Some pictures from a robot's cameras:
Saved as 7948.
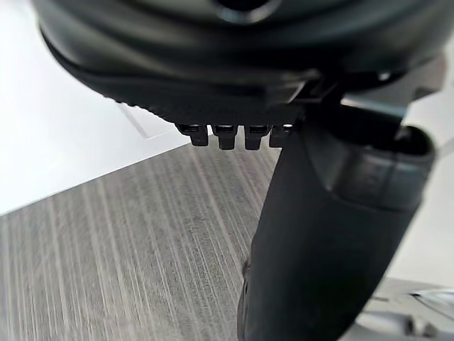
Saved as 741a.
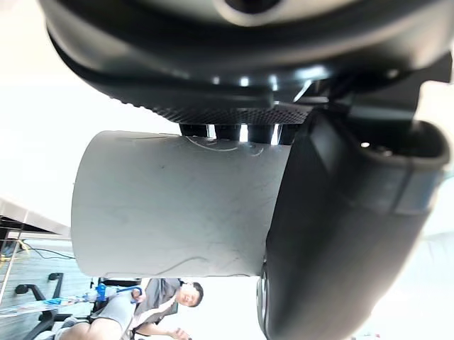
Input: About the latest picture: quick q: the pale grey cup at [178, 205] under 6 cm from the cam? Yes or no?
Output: No.
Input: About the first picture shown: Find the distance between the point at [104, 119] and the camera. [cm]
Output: From the look of it, the point at [104, 119] is 48 cm from the camera.
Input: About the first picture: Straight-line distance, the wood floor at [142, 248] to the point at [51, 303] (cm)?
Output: Straight-line distance, the wood floor at [142, 248] to the point at [51, 303]: 25 cm.
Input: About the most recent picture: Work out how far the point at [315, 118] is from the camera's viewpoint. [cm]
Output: The point at [315, 118] sits 5 cm from the camera.
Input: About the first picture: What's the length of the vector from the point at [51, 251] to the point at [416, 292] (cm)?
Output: The point at [416, 292] lies at a distance from the point at [51, 251] of about 80 cm.
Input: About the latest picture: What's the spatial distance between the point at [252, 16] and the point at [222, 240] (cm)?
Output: Between the point at [252, 16] and the point at [222, 240], the distance is 7 cm.
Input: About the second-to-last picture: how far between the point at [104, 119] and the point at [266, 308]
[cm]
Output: The straight-line distance between the point at [104, 119] and the point at [266, 308] is 56 cm.
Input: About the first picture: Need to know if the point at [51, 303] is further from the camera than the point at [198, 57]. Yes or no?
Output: Yes.
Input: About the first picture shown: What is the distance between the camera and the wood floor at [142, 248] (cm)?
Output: Seen from the camera, the wood floor at [142, 248] lies at a depth of 57 cm.
